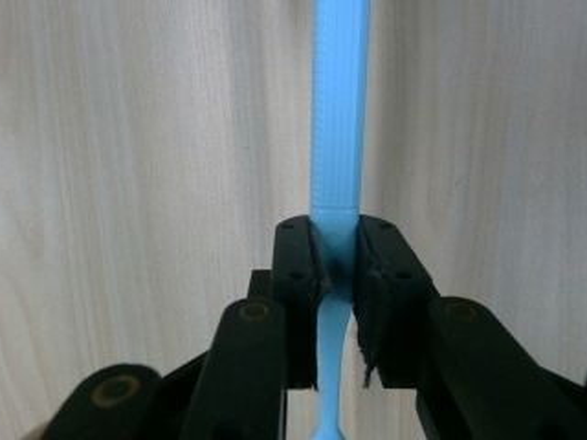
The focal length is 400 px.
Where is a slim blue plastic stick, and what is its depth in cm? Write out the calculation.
Pixel: (340, 147)
Edges: (311, 218), (355, 220)
Apparent span = √((355 − 311)² + (220 − 218)²) = 44 px
Physical span ≈ 1.0 cm
Distance from the camera = focal length × physical span ÷ apparent span = 400 × 1.0 ÷ 44 = 9.1 cm
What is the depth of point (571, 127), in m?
0.149
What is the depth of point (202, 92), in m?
0.159
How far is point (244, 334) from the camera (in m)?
0.065
